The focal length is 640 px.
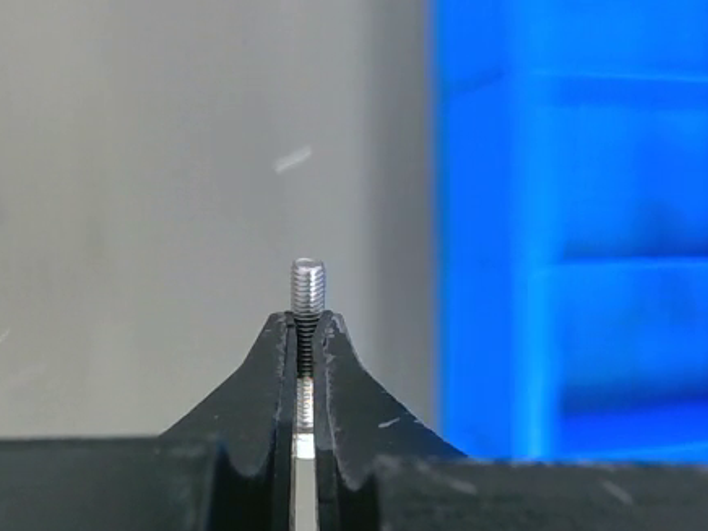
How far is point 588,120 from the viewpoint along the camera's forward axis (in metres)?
0.342

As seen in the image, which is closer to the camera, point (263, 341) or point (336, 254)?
point (263, 341)

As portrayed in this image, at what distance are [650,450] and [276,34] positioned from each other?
28.5 cm

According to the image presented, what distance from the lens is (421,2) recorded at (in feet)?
1.025

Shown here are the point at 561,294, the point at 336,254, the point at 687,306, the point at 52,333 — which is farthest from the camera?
the point at 687,306

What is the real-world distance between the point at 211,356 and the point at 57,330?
68 mm

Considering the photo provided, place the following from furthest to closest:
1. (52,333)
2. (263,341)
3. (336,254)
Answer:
(336,254)
(52,333)
(263,341)

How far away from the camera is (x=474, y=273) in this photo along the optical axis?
0.272 metres

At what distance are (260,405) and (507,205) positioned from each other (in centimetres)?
17.5

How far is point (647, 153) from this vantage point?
35.5 centimetres

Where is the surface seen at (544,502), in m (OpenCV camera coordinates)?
(0.010, 0.012, 0.033)

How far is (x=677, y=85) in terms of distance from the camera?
303mm

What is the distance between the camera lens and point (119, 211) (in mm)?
271

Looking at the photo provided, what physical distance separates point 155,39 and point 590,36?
22.4cm

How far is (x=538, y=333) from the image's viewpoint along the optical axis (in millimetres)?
239

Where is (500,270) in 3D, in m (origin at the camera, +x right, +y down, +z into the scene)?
(0.056, 0.002, 0.250)

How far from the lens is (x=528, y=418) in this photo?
0.240 metres

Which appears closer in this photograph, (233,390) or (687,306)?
(233,390)

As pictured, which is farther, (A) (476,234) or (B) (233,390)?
(A) (476,234)

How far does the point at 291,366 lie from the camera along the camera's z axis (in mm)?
111

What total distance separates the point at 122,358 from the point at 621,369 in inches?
10.19

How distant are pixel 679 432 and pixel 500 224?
15.1cm

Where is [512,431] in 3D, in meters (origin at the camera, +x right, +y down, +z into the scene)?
(0.059, 0.062, 0.247)
